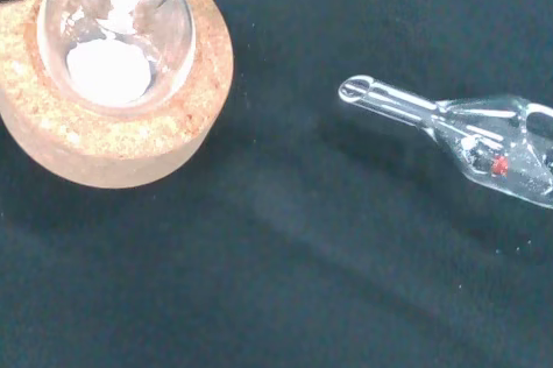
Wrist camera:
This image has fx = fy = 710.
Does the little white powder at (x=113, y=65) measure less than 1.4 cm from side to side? Nope.
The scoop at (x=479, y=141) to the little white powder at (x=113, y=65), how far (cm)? 14.1 cm.
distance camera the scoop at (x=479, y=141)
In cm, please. 27.1 cm.
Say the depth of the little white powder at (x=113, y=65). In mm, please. 224 mm.
